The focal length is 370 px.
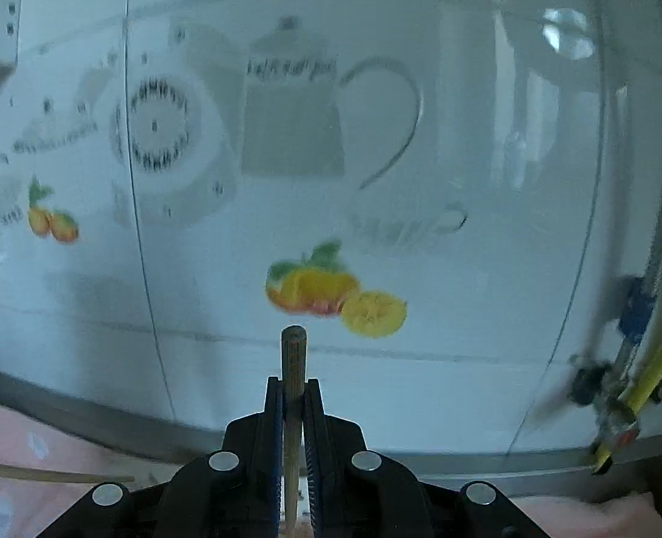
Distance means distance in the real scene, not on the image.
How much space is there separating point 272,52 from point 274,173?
0.260 feet

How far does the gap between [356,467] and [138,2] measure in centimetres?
29.4

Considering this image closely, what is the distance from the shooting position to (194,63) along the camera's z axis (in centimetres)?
20.6

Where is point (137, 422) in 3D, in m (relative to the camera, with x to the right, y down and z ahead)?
(-0.197, 0.157, 0.323)

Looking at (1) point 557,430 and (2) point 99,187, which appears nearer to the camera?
(2) point 99,187

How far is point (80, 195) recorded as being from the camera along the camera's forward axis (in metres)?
0.24

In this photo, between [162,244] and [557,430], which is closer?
[162,244]

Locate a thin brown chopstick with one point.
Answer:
[293,363]

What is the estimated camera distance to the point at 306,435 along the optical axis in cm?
9.2

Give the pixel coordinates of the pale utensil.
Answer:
[34, 472]

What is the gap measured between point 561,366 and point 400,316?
0.16 m

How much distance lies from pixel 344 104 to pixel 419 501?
0.21 m

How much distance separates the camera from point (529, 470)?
11.40 inches

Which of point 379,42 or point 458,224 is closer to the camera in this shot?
point 379,42

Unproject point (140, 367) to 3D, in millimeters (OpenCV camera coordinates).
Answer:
(-175, 90, 304)

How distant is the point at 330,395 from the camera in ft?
0.97

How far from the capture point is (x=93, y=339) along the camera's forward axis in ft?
0.98

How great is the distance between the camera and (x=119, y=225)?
0.25 metres

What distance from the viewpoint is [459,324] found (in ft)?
0.86
